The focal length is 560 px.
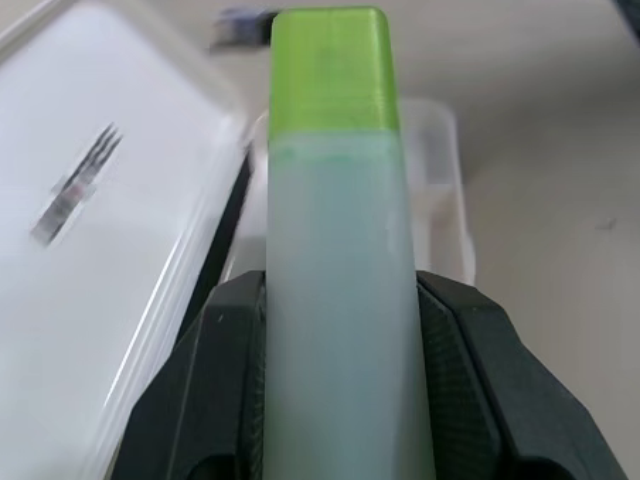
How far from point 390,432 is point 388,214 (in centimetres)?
3.3

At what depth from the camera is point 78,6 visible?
0.629ft

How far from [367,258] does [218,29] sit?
0.317 meters

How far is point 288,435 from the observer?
7.8 cm

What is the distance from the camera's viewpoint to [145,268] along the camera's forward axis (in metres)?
0.172

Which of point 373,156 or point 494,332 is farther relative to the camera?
point 373,156

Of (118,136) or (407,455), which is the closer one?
(407,455)

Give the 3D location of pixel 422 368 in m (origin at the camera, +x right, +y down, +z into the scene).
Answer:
(0.015, 0.018, 0.080)

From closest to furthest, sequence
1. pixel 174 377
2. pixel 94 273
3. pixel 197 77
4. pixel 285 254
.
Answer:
pixel 174 377 < pixel 285 254 < pixel 94 273 < pixel 197 77

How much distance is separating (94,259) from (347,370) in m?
0.104

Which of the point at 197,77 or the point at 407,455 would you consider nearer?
the point at 407,455

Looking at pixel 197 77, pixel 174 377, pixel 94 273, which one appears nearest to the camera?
pixel 174 377

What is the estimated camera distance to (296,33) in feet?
0.355

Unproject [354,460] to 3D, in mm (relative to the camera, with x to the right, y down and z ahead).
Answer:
(5, 30, 75)

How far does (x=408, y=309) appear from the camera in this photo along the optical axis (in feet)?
0.272

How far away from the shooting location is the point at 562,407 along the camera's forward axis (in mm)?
61

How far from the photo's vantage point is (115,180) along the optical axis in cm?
17.4

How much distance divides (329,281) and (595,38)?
0.284 m

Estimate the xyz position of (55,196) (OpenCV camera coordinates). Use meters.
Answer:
(-0.074, -0.012, 0.154)

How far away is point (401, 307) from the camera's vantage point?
0.083 metres

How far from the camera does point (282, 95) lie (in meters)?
0.102
